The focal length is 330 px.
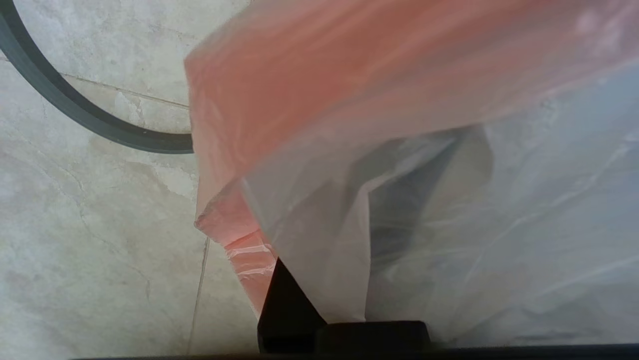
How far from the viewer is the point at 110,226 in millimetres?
383

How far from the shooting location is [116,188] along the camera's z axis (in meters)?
0.37

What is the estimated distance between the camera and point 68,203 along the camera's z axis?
14.80 inches

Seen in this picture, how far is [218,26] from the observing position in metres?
0.31

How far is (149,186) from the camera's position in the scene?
1.230 feet

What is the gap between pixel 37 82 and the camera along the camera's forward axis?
1.052 feet
